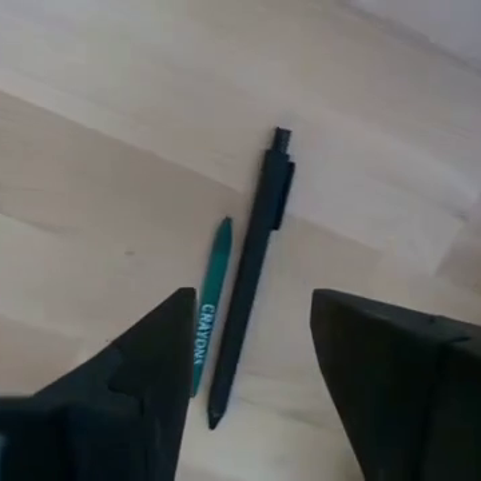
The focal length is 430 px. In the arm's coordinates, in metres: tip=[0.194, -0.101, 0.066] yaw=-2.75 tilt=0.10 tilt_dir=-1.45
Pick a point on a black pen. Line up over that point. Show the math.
Black pen: at (278, 169)
Spot straight below the gripper: (234, 233)
Gap right in the picture: about 0.018 m
Gap up in the picture: about 0.027 m
Picture right, in the arm's axes = (cos(yaw), sin(yaw)) = (cos(-2.75), sin(-2.75)) = (-0.924, -0.382)
Picture up, in the arm's axes = (-sin(yaw), cos(yaw)) = (0.382, -0.924)
Move = gap right * picture right + gap up * picture up = 0.018 * (-0.924, -0.382) + 0.027 * (0.382, -0.924) = (-0.006, -0.032) m
Goal = tip + move = (0.194, -0.101) + (-0.006, -0.032) = (0.188, -0.133) m
Distance to move = sqrt((-0.006)^2 + (-0.032)^2) = 0.033 m
Already lined up (within 0.02 m)? 0.033 >= 0.02, so no
